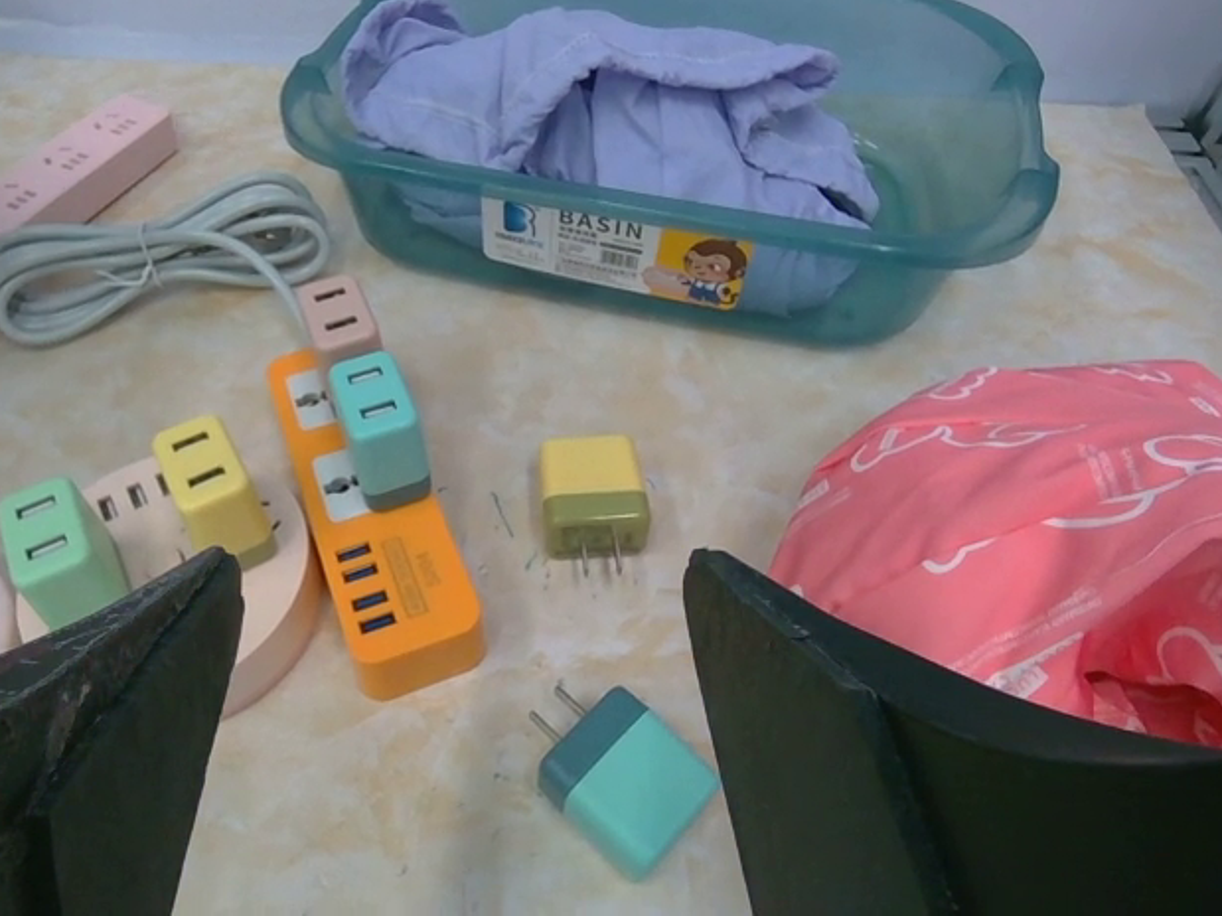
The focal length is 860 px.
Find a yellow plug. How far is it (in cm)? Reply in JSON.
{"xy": [210, 482], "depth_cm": 28.5}
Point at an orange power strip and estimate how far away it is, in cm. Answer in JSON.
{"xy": [401, 589], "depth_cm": 30.6}
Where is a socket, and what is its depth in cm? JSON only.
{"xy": [127, 500], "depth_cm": 33.5}
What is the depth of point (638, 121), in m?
0.420
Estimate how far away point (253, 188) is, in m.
0.442
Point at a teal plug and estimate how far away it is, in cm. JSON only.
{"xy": [628, 782], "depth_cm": 26.5}
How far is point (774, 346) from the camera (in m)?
0.420
